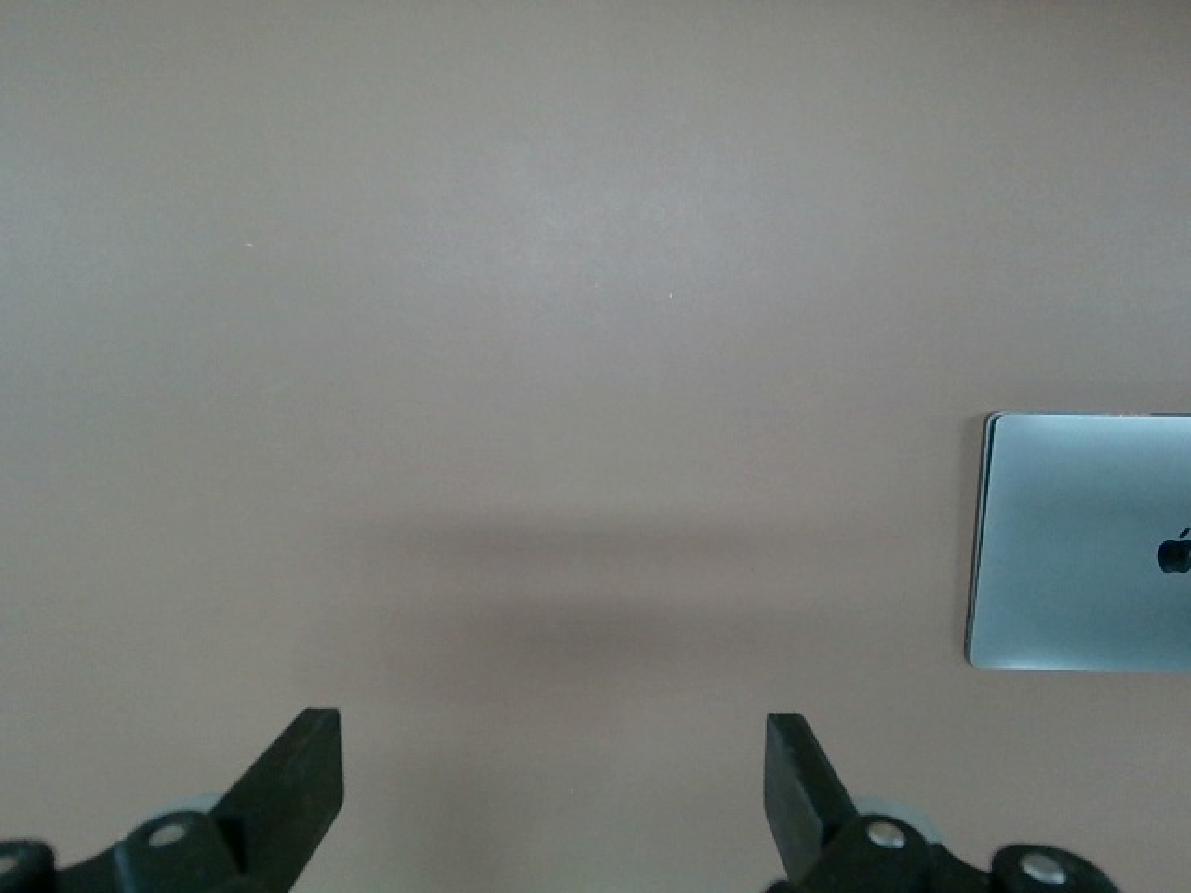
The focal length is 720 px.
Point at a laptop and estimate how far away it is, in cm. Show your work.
Location: (1082, 559)
Opposite edges: (1078, 667), (1081, 414)
Apparent size = sqrt((1081 - 1078)^2 + (667 - 414)^2) = 253 px
Actual size: about 20.7 cm
Depth = focal length * actual size / apparent size = 720 * 20.7 / 253 = 58.9 cm
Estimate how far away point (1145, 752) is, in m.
0.597
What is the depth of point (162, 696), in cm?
60.7
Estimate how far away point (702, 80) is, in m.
0.535
